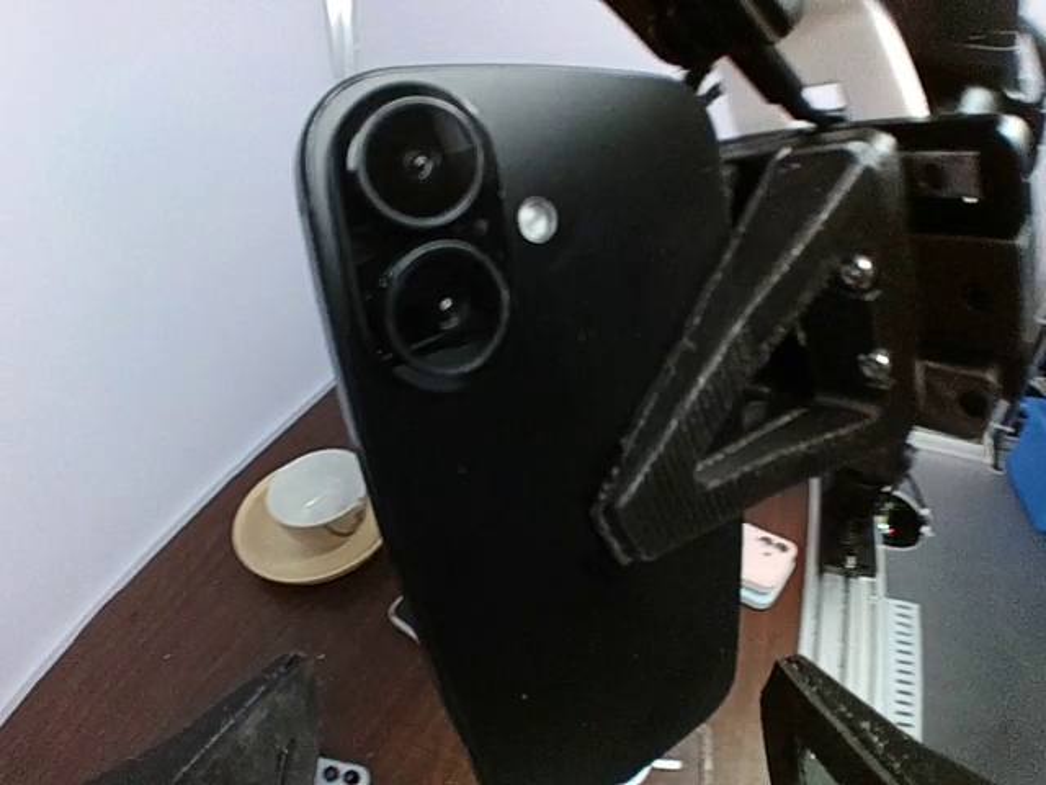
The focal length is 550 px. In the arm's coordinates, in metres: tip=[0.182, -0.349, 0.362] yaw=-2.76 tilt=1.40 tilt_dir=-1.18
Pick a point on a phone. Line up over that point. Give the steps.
Phone: pixel (538, 457)
Spot straight below the gripper: (543, 696)
Error right in the image ~ 0.002 m
Error up in the image ~ 0.013 m
Image right, in the arm's axes = (cos(yaw), sin(yaw)) = (cos(-2.76), sin(-2.76)) = (-0.928, -0.372)
Image up, in the arm's axes = (-sin(yaw), cos(yaw)) = (0.372, -0.928)
Move = error right * image right + error up * image up = 0.002 * (-0.928, -0.372) + 0.013 * (0.372, -0.928) = (0.003, -0.013) m
Target = tip + move = (0.182, -0.349) + (0.003, -0.013) = (0.185, -0.362) m
Distance to move = sqrt(0.003**2 + (-0.013)**2) = 0.013 m
Lined up before the move (within 0.02 m)? 0.013 < 0.02, so yes
